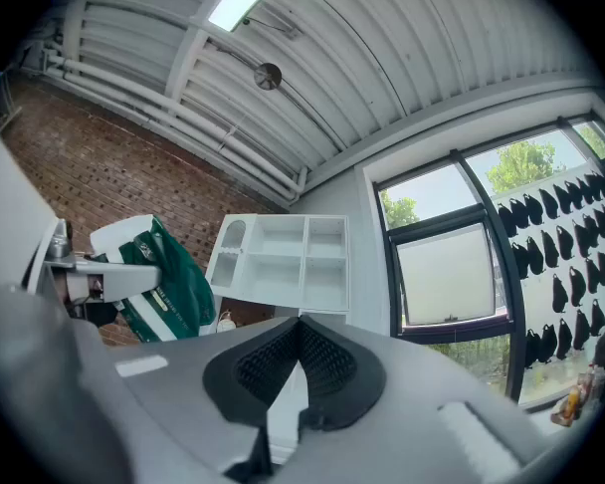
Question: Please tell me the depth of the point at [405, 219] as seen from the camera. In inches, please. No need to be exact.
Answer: 51 inches

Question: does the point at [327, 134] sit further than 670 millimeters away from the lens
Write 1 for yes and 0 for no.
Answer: 1

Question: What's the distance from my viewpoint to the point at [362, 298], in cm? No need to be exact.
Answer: 97 centimeters

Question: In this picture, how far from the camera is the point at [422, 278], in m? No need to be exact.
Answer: 1.09 meters

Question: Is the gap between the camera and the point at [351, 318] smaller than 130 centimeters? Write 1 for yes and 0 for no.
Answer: 1

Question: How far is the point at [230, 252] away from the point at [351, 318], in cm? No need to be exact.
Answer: 99 centimeters

